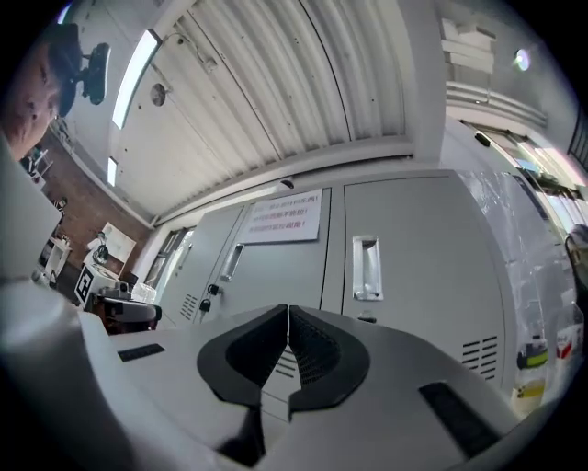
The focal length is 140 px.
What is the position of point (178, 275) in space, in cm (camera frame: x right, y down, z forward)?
(-40.0, 13.8, 41.0)

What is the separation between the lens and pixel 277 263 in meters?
0.269

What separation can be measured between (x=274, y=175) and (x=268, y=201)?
107.8 cm

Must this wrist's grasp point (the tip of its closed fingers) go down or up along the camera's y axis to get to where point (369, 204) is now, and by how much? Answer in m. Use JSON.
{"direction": "up", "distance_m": 0.118}

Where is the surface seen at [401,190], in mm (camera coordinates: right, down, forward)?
(230, -95, 235)

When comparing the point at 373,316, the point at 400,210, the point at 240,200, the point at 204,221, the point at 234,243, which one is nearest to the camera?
the point at 373,316

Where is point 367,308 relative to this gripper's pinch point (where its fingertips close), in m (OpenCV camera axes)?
(0.111, 0.044, 0.056)

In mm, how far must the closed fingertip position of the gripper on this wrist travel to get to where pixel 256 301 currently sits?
157

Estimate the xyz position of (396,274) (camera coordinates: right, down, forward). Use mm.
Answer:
(152, 54, 168)

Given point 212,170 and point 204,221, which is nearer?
point 204,221

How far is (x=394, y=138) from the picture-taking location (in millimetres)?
863

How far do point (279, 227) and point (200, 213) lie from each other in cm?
228.3

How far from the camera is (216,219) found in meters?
0.499

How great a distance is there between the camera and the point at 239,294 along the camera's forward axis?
0.861 feet

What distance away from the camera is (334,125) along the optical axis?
0.998 m

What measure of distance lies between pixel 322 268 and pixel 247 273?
0.160m

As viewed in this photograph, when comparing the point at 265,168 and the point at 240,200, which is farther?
the point at 240,200

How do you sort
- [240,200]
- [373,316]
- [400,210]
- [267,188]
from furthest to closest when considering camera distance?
[240,200] > [267,188] > [400,210] > [373,316]

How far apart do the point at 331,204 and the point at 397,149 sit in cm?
112.3

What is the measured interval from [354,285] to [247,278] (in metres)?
0.204

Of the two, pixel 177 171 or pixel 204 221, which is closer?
pixel 204 221

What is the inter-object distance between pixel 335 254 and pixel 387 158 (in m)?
1.231

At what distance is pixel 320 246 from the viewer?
0.817 ft

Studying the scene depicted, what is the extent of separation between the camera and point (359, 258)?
20.6cm

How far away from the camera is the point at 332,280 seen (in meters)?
0.207

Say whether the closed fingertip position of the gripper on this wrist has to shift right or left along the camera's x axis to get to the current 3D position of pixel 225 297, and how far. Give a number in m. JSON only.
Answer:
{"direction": "left", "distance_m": 0.134}

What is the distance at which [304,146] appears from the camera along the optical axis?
121.9cm
